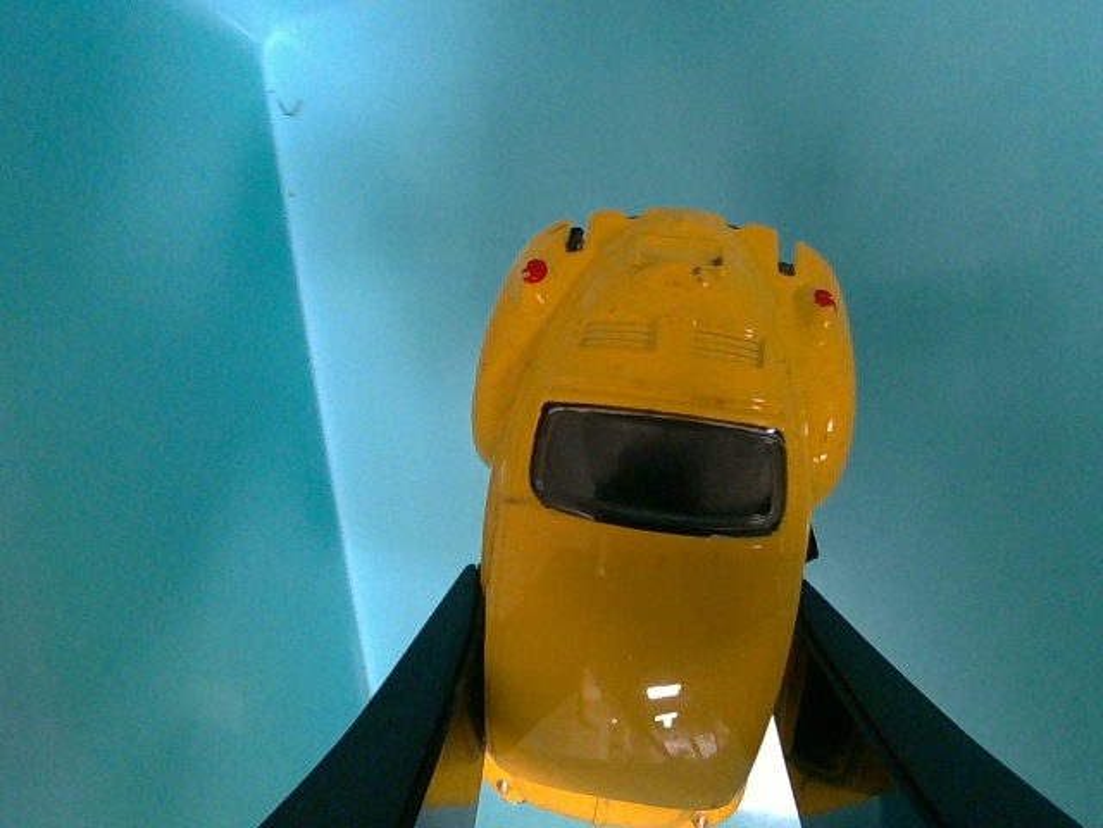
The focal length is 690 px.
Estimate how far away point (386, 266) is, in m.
0.188
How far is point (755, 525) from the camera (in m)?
0.071
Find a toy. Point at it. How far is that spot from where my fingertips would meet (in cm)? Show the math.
Where the fingertips would meet: at (611, 569), depth ≈ 10.2 cm
Toy: at (664, 387), depth ≈ 7.2 cm
Ahead = object depth − fingertip depth = 7.2 − 10.2 = -3.0 cm
Right of the fingertips ≈ 0.3 cm
Down from the fingertips ≈ -2.5 cm
Straight-line distance = √(ahead² + right² + down²) = √((-3.0)² + 0.3² + (-2.5)²) = 3.9 cm
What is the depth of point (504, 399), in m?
0.082
